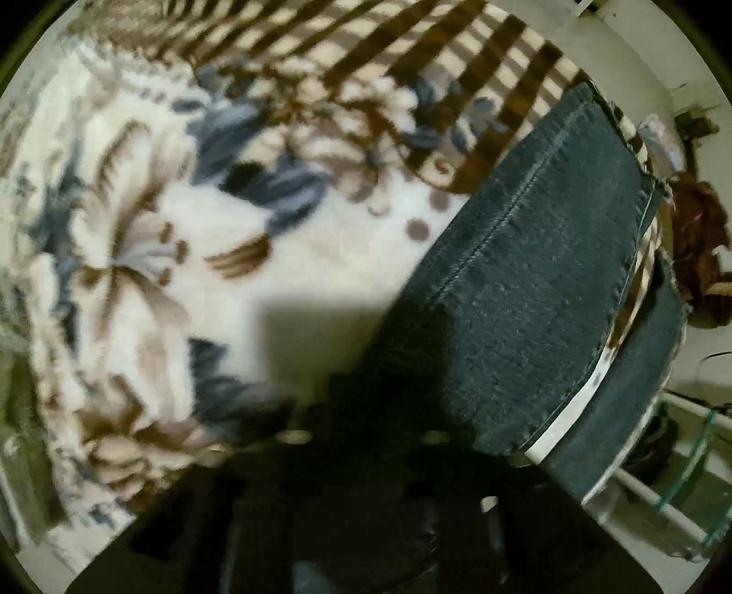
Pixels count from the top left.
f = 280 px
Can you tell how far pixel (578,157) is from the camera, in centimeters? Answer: Pixel (578,157) sits about 8.1 cm away.
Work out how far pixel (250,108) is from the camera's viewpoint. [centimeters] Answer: 6.6 cm.
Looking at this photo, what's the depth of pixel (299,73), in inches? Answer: Its depth is about 2.6 in.
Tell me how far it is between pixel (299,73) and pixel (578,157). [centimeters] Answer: About 11.3 cm, straight-line.
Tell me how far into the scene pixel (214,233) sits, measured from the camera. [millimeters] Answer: I'd say 71 mm.
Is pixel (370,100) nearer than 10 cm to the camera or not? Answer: yes
